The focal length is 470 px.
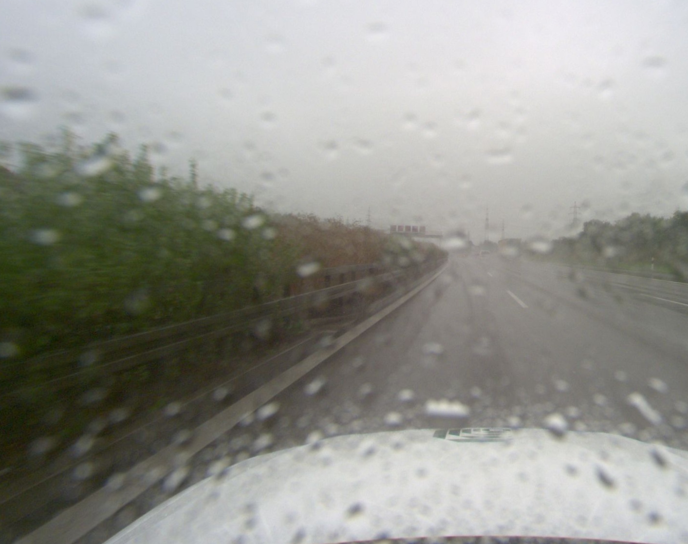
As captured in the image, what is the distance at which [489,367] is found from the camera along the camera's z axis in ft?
19.8

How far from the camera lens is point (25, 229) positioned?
3.76 metres

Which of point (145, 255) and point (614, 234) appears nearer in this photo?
point (145, 255)

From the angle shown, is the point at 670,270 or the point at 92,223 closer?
the point at 92,223

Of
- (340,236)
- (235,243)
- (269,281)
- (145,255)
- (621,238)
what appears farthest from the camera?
(621,238)

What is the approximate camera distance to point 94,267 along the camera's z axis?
413cm

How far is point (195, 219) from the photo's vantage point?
6210mm

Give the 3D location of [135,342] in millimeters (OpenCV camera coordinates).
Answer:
(-1777, 611, 4956)

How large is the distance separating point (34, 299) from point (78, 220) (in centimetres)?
79

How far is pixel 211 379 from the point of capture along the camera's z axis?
18.9 ft

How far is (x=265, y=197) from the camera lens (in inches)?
293

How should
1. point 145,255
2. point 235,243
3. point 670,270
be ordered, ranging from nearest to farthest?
point 145,255 → point 235,243 → point 670,270

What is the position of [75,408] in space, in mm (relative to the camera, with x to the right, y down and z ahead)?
(-2052, 1070, 4578)

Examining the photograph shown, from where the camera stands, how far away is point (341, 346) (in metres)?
8.18

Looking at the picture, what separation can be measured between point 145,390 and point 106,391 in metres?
0.92

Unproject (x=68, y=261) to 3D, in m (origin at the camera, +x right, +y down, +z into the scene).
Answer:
(-1.99, -0.10, 4.28)

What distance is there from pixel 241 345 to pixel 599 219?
2626 inches

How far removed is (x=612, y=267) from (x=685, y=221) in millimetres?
7940

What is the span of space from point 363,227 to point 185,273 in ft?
38.0

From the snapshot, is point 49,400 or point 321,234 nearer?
point 49,400

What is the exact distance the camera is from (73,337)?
13.5 feet

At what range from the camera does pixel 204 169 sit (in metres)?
6.39

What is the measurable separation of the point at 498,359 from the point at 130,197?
4738 millimetres
